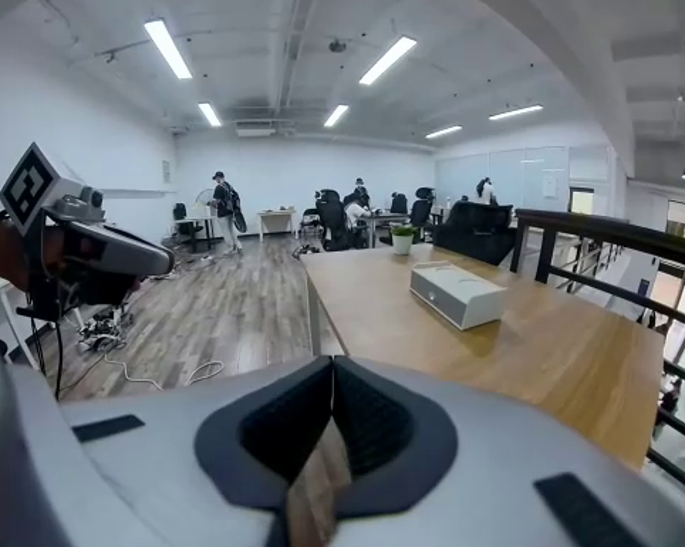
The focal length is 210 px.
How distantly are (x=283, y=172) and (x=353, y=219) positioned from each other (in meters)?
3.46

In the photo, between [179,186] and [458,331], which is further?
[179,186]

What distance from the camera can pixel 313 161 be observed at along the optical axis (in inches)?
211.68

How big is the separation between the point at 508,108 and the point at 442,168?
2.72 m

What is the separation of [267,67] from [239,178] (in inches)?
117.40

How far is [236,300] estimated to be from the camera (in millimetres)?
2300

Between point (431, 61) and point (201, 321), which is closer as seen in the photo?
point (201, 321)

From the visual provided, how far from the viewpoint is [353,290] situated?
0.69 m

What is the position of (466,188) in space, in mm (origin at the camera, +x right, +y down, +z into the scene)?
(3461, -2272, 5199)

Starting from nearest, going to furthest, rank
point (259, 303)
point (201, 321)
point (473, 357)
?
point (473, 357) → point (201, 321) → point (259, 303)

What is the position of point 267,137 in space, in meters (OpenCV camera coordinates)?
(-2.010, -3.671, 4.908)

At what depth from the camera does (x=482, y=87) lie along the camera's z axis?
10.831 ft

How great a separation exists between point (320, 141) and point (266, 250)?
3.47m

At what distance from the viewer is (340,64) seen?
9.623 ft

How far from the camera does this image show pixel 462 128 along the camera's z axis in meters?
4.85

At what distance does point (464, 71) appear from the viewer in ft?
9.36

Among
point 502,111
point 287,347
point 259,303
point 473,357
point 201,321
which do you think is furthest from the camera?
point 502,111

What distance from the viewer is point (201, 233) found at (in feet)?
15.42

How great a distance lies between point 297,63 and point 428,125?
455.7 cm

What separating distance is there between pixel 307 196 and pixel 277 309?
423.4 centimetres

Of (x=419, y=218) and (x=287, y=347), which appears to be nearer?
(x=287, y=347)

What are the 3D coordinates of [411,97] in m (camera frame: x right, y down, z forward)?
(1.737, -4.199, 4.083)

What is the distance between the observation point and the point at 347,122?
5192 mm
